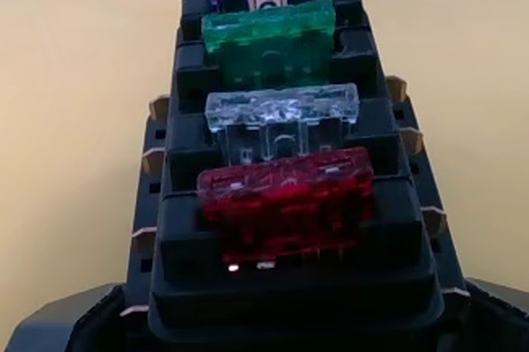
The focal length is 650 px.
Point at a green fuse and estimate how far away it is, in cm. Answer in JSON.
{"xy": [273, 46], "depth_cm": 11.1}
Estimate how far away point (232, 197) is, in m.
0.078
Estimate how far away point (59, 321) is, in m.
0.078
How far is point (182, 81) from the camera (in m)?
0.109
